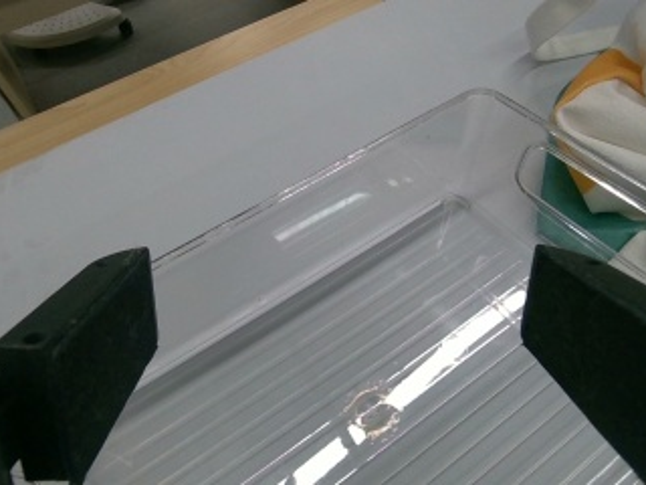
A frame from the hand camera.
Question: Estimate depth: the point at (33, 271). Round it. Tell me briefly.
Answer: Roughly 27 cm from the viewpoint.

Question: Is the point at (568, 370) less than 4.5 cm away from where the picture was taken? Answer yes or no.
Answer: No

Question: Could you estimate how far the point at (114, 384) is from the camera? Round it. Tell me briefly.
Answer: 8 cm or so.

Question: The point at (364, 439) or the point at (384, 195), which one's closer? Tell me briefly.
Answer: The point at (364, 439).

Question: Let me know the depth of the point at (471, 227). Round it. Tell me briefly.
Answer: Roughly 26 cm.

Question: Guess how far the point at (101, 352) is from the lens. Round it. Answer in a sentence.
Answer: I'd say 7 cm.

